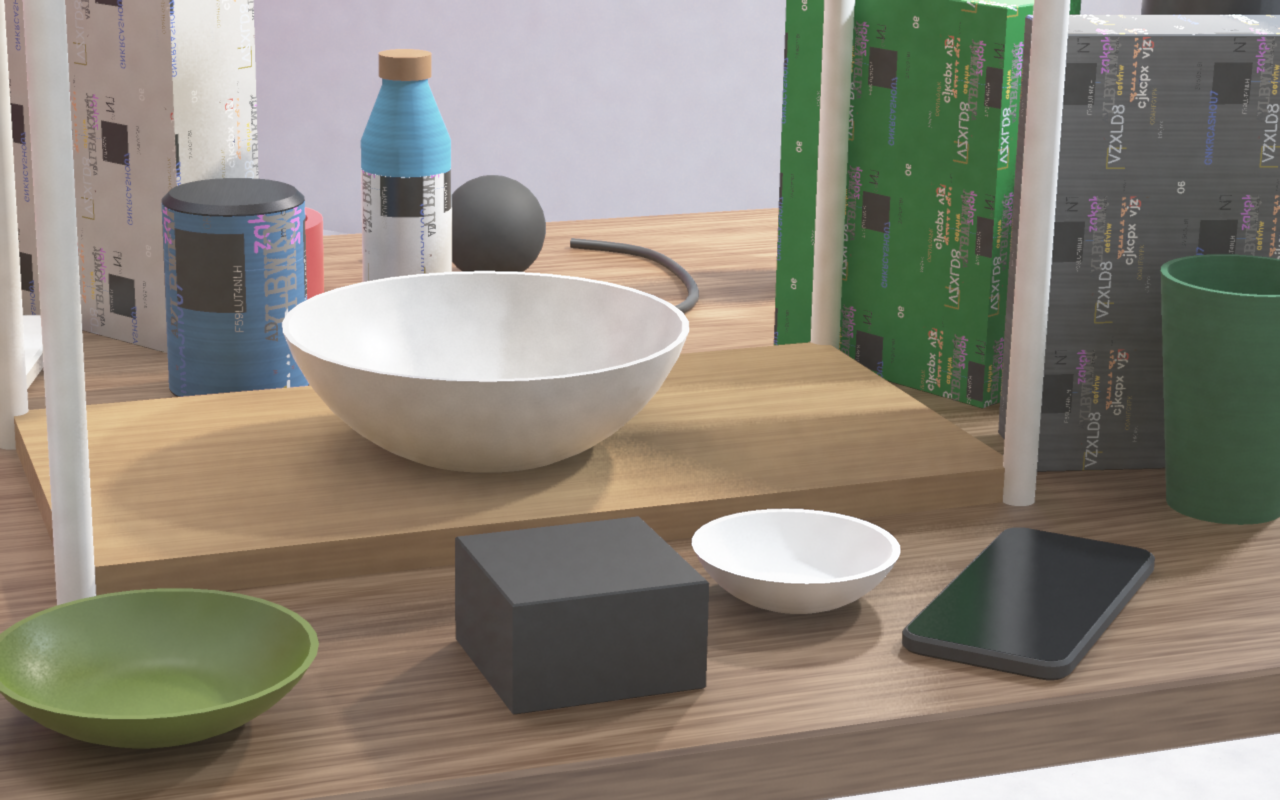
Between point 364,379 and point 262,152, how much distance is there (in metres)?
3.65

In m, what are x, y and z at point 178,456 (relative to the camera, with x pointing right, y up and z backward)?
(-0.218, -0.027, -1.154)

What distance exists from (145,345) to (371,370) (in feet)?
1.12

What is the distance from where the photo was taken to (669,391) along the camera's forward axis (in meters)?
1.27

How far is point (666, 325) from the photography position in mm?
1192

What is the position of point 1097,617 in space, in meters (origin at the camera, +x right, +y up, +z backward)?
(0.189, -0.090, -1.008)

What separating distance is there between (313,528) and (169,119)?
0.36m

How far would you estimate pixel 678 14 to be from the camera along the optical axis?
4.15 m

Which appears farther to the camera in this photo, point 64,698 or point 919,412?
point 919,412

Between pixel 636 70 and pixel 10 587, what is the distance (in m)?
3.25

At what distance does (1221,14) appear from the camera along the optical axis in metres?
1.25

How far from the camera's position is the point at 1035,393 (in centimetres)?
114.5

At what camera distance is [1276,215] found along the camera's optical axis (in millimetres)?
1184

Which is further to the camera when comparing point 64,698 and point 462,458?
point 462,458

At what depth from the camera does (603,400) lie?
1.10m

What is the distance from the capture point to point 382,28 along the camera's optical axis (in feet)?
14.60

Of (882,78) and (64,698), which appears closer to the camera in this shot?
(64,698)
